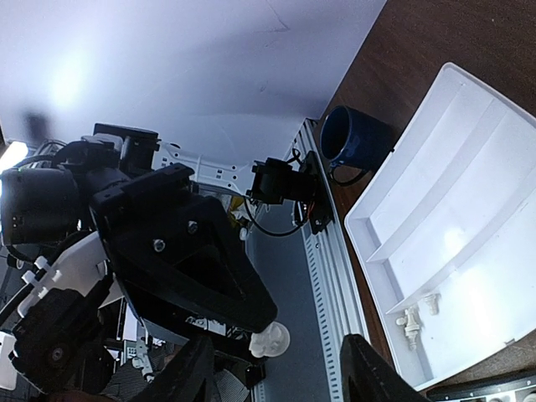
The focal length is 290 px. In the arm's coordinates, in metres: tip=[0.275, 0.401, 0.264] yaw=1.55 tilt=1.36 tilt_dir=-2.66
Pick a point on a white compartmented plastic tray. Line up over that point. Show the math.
White compartmented plastic tray: pixel (441, 224)
Spot straight below the gripper: (523, 317)
Offset right in the image ≈ -0.061 m
Offset up in the image ≈ 0.133 m
Image right, in the arm's axes = (cos(yaw), sin(yaw)) = (cos(1.55), sin(1.55)) = (0.021, 1.000)
Image up, in the arm's axes = (-sin(yaw), cos(yaw)) = (-1.000, 0.021)
Move = offset right × image right + offset up × image up = -0.061 × (0.021, 1.000) + 0.133 × (-1.000, 0.021) = (-0.134, -0.058) m
New position = tip + move = (0.275, 0.401) + (-0.134, -0.058) = (0.141, 0.343) m
Length of the move = √((-0.134)² + (-0.058)²) = 0.146 m
Lined up already (within 0.02 m)? 0.146 ≥ 0.02, so no
